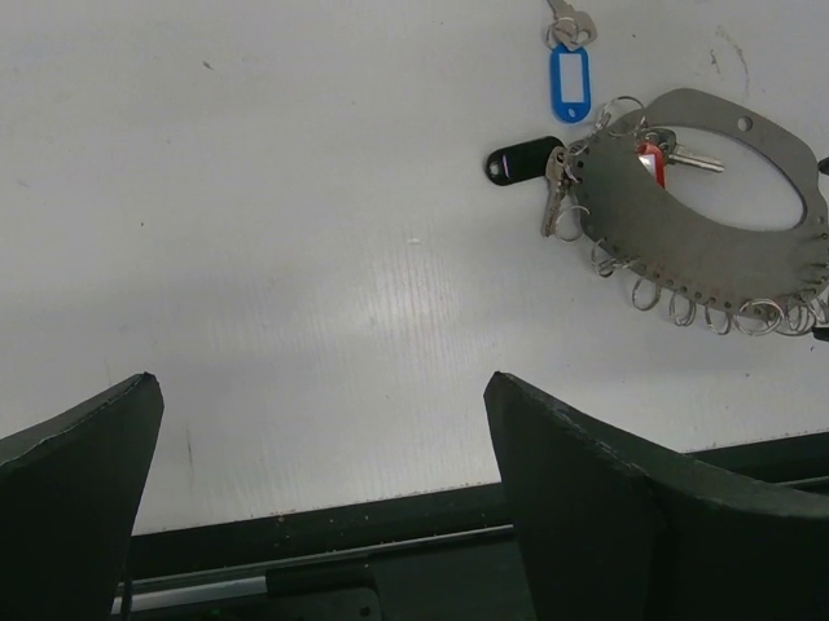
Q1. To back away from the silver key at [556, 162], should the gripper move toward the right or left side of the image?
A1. Left

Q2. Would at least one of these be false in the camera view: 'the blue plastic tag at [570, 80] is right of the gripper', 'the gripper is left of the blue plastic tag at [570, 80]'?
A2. No

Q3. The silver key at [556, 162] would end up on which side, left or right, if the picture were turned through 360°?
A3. Right

